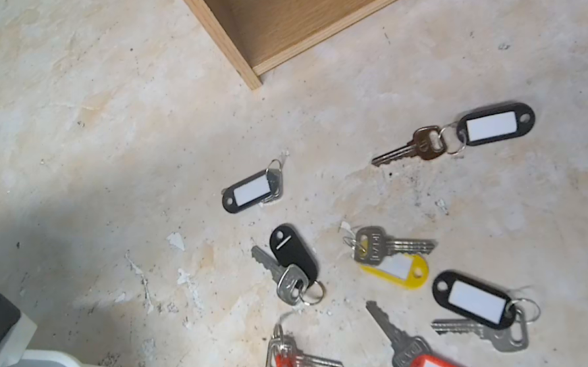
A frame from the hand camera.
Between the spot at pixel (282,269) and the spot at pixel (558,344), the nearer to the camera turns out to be the spot at pixel (558,344).
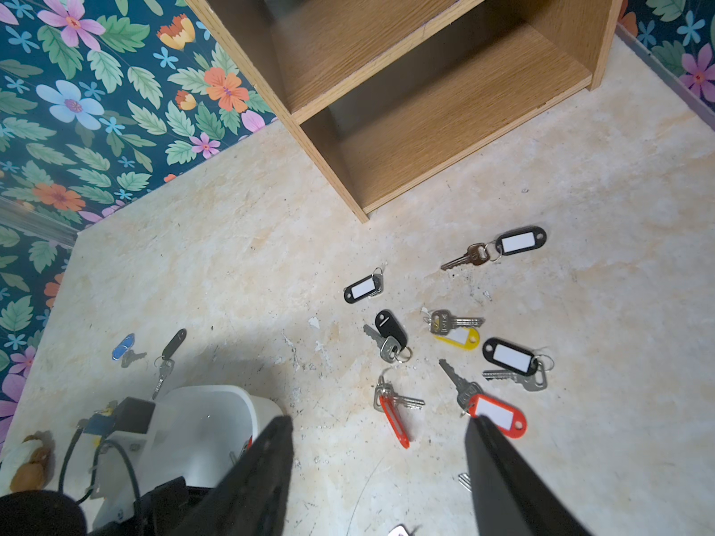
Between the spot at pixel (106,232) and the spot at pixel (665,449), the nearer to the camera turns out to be the spot at pixel (665,449).
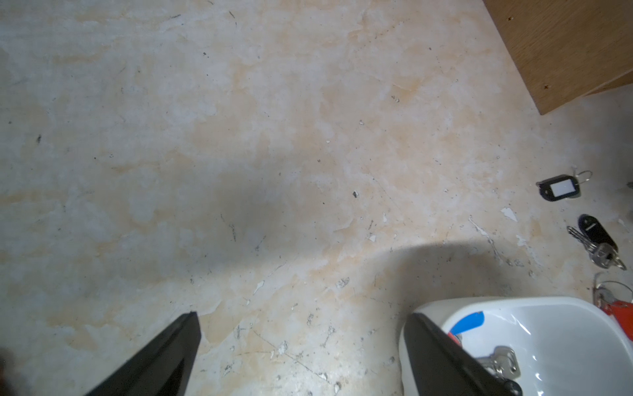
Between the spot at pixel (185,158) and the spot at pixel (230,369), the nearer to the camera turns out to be the spot at pixel (230,369).
